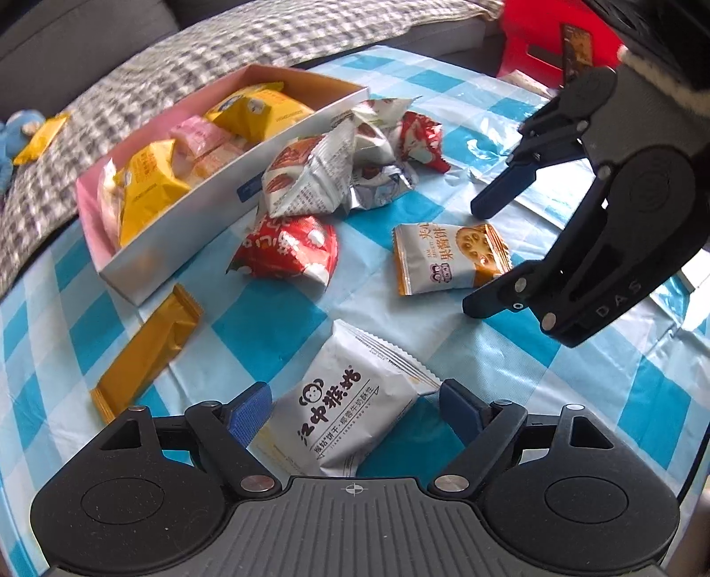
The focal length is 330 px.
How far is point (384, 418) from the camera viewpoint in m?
0.14

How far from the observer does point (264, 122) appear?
229 millimetres

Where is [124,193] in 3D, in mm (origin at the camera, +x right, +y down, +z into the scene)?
(-190, -93, 212)

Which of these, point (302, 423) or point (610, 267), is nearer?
point (610, 267)

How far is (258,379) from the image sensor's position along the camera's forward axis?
17.6 cm

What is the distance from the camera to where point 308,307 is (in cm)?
18.9

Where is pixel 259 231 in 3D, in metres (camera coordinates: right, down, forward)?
(-0.054, -0.042, 0.177)

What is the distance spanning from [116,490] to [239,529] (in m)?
0.03

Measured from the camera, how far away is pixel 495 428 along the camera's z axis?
0.08 metres

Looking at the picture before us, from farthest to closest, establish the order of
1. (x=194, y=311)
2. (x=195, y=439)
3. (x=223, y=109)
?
(x=223, y=109) → (x=194, y=311) → (x=195, y=439)

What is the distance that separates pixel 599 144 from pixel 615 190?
3.2 centimetres

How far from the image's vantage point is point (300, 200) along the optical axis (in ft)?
0.57

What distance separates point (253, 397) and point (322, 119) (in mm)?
209

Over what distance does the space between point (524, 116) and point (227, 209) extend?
30.9 cm

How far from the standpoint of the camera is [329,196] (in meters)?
0.19

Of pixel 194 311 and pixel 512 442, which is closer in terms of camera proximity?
pixel 512 442

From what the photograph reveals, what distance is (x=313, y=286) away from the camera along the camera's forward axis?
0.19m

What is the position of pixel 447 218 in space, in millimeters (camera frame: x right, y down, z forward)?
(62, -60, 212)

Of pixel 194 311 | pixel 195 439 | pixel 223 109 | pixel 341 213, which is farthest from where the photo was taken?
pixel 223 109

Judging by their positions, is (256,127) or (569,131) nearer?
(569,131)

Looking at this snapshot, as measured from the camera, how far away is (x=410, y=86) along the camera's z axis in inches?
12.63

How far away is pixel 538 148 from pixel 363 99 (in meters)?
0.16

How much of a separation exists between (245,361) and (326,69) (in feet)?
1.34
